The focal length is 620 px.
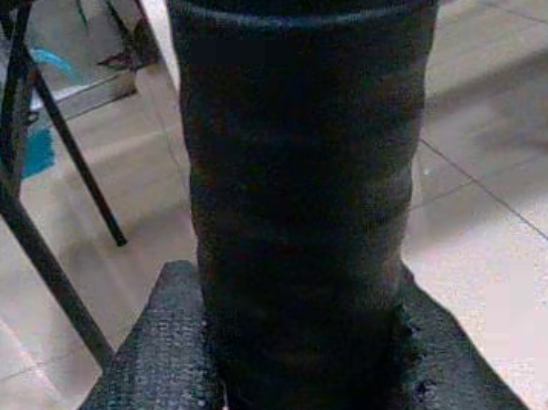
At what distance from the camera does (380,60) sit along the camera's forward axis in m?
0.055

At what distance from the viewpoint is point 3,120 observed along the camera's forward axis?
2.677 ft

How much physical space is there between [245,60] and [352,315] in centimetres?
2.9

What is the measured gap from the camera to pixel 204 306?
71 millimetres

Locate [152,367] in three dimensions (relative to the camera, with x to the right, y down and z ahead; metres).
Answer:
(-0.013, 0.017, 0.064)

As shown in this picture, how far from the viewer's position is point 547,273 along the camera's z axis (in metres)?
1.015

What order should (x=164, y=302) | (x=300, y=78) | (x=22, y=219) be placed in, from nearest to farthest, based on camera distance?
1. (x=300, y=78)
2. (x=164, y=302)
3. (x=22, y=219)

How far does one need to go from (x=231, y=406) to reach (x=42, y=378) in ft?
3.935

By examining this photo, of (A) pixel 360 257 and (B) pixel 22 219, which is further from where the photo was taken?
(B) pixel 22 219

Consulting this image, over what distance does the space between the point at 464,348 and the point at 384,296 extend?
0.012m

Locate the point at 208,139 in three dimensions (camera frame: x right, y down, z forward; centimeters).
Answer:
(-0.6, -0.6, 5.9)

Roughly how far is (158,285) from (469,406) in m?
0.042

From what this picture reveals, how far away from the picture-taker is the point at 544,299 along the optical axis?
975 mm

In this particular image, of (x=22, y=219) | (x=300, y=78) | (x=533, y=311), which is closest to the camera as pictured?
(x=300, y=78)

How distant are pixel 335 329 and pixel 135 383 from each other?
0.022 meters

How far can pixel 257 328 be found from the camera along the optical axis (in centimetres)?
6.5

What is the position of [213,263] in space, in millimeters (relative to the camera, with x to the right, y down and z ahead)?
(-6, 6, 65)

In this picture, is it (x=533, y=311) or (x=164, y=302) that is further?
(x=533, y=311)

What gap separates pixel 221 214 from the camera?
0.061 meters

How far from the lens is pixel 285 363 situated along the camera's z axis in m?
0.067

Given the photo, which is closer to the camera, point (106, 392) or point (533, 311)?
point (106, 392)

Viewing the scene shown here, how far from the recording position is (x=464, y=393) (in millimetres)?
64
